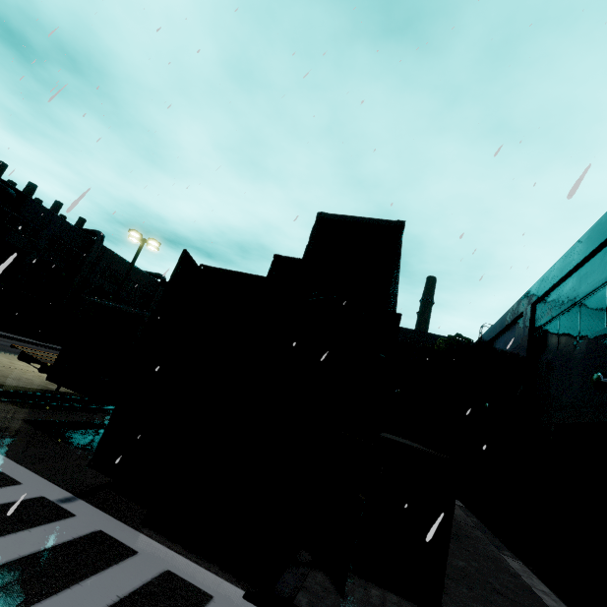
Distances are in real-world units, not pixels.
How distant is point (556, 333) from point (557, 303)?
118 centimetres

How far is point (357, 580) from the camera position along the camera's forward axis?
566 cm

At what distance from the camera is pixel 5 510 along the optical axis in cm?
493

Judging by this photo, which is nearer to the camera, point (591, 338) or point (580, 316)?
point (591, 338)

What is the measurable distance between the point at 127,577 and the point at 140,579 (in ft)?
0.56

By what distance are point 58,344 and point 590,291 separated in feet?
175

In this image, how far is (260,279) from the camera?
7853mm

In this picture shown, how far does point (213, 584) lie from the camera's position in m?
4.74

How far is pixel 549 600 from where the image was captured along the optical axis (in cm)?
801

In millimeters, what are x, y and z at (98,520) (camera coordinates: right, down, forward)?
(-3510, 3723, 5442)

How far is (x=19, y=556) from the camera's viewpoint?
4.09 meters

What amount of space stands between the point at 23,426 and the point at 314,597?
29.7 ft

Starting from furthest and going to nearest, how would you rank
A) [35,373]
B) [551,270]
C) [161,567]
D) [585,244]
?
[35,373] → [551,270] → [585,244] → [161,567]

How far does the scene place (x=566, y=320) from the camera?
11.8 m

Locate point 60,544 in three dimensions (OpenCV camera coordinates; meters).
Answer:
(-3.48, 3.45, 4.55)

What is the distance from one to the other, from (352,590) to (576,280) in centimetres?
1226

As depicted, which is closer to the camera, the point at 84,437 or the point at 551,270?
the point at 84,437

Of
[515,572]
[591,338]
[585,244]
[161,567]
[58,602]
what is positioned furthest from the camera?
[585,244]

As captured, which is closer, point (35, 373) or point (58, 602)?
point (58, 602)

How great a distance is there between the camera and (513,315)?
55.6 feet

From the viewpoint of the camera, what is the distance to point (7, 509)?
4972 millimetres

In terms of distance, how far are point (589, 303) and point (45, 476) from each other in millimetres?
15712

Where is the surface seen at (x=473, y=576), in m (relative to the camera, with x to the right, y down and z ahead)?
(4.13, 6.61, 7.66)
